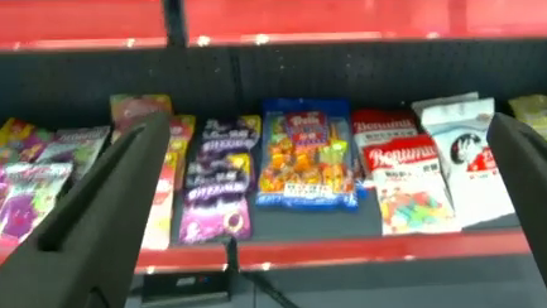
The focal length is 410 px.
d(the bags at (301, 157), pixel (536, 91)): 19.8 inches.
true distance pixel (388, 20) to pixel (43, 197): 23.7 inches.
camera range to the bags at (301, 157): 27.1 inches.
